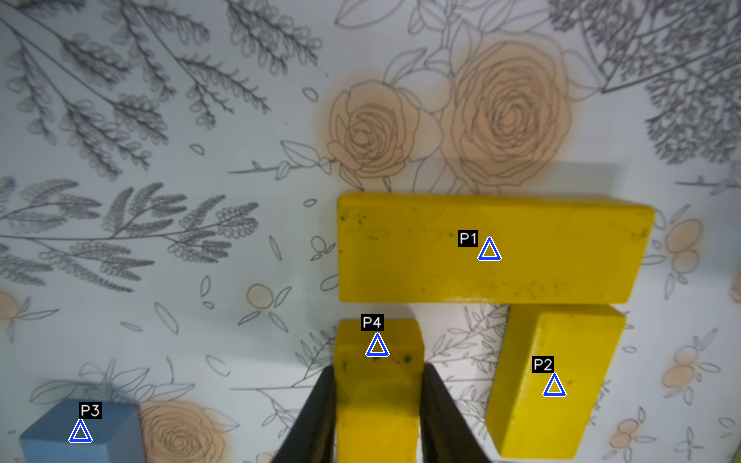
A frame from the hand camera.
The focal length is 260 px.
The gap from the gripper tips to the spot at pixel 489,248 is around 6.0 cm.
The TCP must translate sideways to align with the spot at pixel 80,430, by 10.5 cm left.
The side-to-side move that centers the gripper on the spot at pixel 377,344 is 0.1 cm right.
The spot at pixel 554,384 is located 6.2 cm from the end effector's fingertips.
